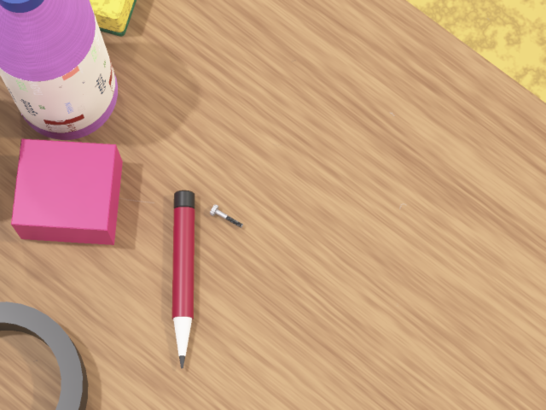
Please report the distance between the lens and the bolt at (224, 216). (in m) 1.025 m
What's the range from the camera to point (364, 266) (m)? 1.019 m
the depth at the block at (67, 191) (m)? 1.000 m
Looking at this photo, what's the depth of the marker at (183, 268) (m)? 1.008 m
I'd like the distance from the camera to point (451, 9). (in m) 2.035 m
depth from camera for point (0, 84)
(in m) 1.058 m
Point (200, 190): less than 2.3 m from camera? Return a boolean. True
Estimate the camera's range to point (473, 69). (in m) 1.051 m
